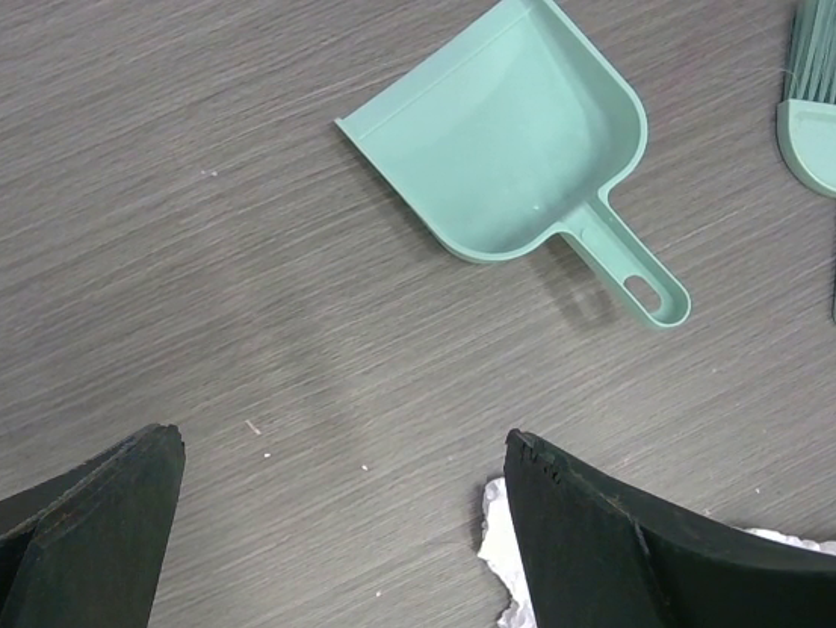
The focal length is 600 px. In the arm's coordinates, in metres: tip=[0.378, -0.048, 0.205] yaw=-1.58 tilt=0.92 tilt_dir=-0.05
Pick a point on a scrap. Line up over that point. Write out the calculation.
Scrap: pixel (513, 606)
Going straight down, the gripper lands at: (329, 414)
Offset right in the image ≈ 0.106 m
Offset up in the image ≈ -0.111 m
Image right, in the arm's axes = (cos(yaw), sin(yaw)) = (cos(-1.58), sin(-1.58)) = (-0.009, -1.000)
Image up, in the arm's axes = (-sin(yaw), cos(yaw)) = (1.000, -0.009)
Move = offset right * image right + offset up * image up = 0.106 * (-0.009, -1.000) + (-0.111) * (1.000, -0.009) = (-0.112, -0.105) m
New position = tip + move = (0.378, -0.048) + (-0.112, -0.105) = (0.266, -0.153) m
Distance to move = sqrt((-0.112)^2 + (-0.105)^2) = 0.154 m
Lined up to begin with (within 0.02 m)? 0.154 >= 0.02, so no
